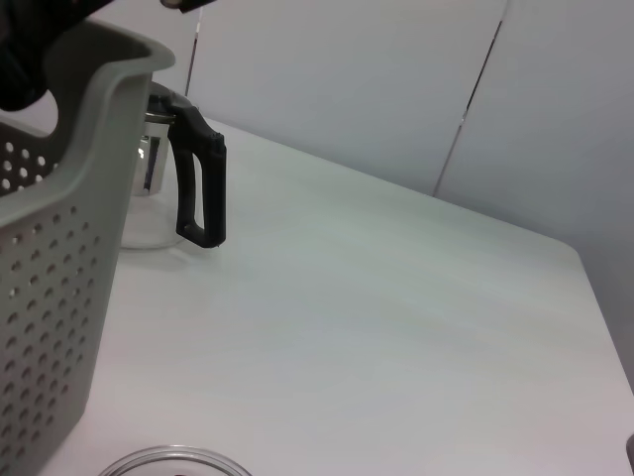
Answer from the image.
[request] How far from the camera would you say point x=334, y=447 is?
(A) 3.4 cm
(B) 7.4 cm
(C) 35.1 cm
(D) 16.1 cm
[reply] (C)
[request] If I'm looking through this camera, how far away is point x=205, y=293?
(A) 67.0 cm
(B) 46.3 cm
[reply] (B)
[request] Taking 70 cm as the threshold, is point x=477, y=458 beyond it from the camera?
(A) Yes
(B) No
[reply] (B)
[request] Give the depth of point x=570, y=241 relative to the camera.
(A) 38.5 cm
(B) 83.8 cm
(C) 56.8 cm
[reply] (B)
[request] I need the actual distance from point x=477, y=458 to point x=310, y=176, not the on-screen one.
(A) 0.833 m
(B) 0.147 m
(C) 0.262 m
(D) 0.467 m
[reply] (D)
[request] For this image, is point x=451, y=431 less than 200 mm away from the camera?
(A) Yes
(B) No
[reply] (B)
